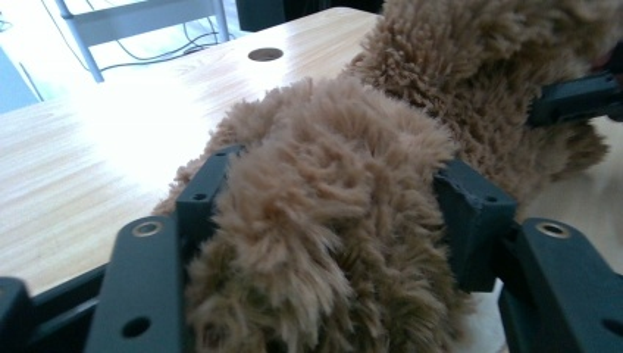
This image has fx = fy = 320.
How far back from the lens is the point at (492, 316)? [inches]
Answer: 6.7 in.
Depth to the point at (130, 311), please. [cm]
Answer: 5.2 cm.
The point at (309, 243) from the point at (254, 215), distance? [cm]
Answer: 1.4 cm.
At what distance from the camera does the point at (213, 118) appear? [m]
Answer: 0.325 m.
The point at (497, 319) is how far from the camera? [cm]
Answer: 16.9 cm.
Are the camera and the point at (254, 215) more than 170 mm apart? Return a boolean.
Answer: False
